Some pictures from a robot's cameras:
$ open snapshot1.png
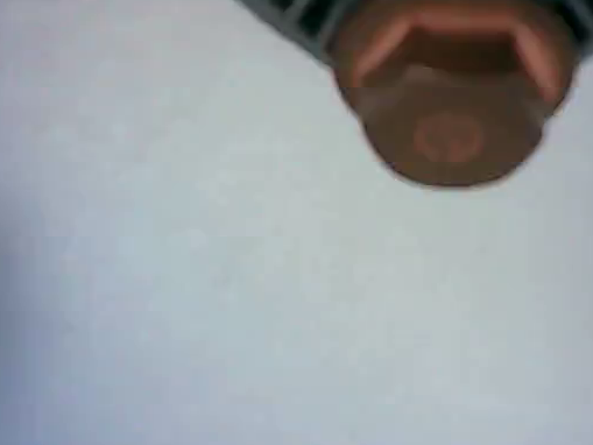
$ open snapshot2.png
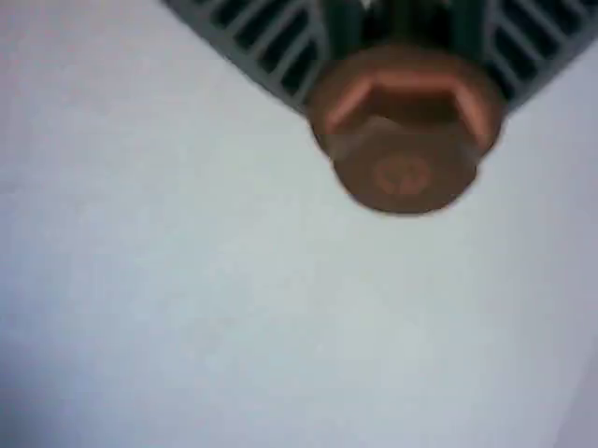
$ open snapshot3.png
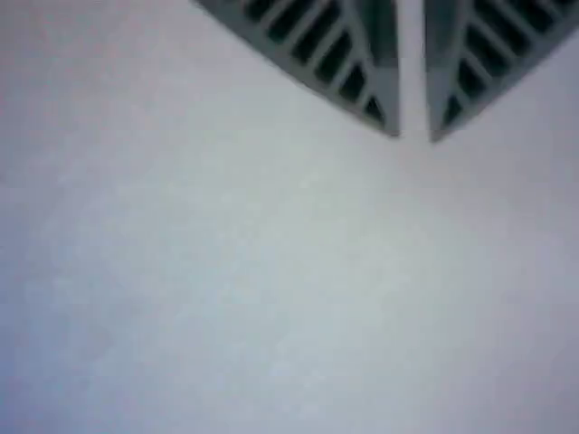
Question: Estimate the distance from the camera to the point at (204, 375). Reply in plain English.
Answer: It's 0.150 meters away.

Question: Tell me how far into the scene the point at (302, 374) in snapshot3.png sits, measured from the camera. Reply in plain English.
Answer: Around 0.151 meters.

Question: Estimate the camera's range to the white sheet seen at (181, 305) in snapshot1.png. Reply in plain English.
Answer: I'd say 0.285 meters.

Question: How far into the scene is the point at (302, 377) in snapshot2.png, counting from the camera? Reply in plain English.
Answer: The camera is 0.269 meters from the point at (302, 377) in snapshot2.png.

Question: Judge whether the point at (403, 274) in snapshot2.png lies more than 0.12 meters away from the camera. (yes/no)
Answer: yes

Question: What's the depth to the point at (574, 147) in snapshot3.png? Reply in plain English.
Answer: I'd estimate 0.176 meters.

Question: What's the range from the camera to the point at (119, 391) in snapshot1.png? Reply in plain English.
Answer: Estimated at 0.280 meters.

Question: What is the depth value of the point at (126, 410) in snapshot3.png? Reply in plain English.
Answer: 0.147 meters from the camera.

